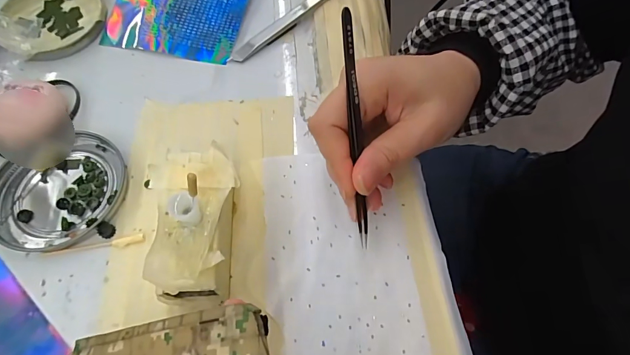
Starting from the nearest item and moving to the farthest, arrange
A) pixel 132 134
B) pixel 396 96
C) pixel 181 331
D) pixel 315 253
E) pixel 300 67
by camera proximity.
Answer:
pixel 181 331, pixel 396 96, pixel 315 253, pixel 132 134, pixel 300 67

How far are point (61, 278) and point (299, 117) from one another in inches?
6.92

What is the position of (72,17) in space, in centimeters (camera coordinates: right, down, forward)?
(-20.2, -13.4, 30.9)

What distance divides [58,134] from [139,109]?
5.3 centimetres

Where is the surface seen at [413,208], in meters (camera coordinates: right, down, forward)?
(0.064, 0.020, 0.238)

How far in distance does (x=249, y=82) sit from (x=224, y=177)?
100mm

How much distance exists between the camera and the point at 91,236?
22.8cm

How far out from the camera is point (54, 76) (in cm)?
28.0

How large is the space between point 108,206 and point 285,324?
133 millimetres

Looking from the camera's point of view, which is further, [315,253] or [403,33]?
[403,33]

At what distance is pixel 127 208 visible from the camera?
0.782ft

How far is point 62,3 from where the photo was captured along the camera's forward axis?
0.32m

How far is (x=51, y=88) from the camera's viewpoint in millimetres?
262

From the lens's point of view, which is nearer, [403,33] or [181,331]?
[181,331]

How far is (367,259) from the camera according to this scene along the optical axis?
22.5 cm

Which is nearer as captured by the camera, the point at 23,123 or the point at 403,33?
the point at 23,123

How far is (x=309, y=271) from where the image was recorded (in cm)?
22.1

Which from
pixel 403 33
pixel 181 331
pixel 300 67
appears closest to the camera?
pixel 181 331

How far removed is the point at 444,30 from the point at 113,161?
0.25m

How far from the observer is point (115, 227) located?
23.1 cm

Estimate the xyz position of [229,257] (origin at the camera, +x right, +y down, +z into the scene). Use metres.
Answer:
(-0.051, 0.048, 0.224)

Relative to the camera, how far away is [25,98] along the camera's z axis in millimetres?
248

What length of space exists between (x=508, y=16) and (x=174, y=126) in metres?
0.24
